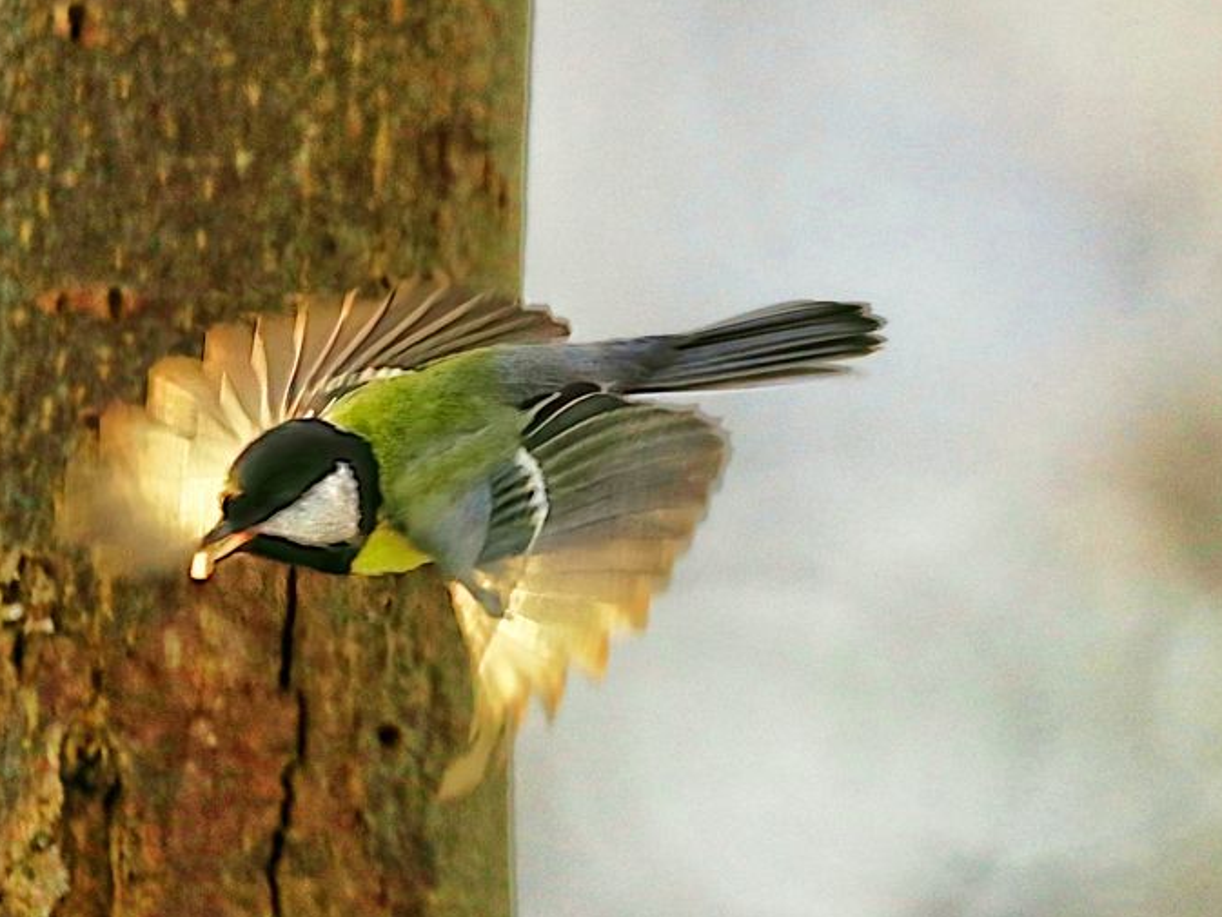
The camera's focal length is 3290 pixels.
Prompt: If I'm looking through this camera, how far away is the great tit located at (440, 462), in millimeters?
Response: about 666 mm

